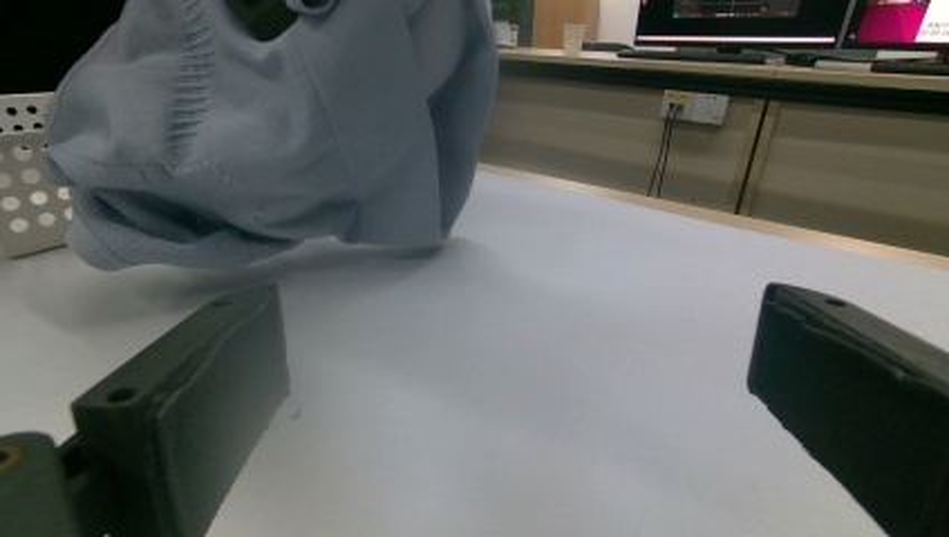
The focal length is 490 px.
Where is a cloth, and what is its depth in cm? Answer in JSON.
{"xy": [280, 135], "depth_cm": 23.8}
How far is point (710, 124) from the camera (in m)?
1.343
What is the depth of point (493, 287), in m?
0.315
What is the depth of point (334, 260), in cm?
34.7
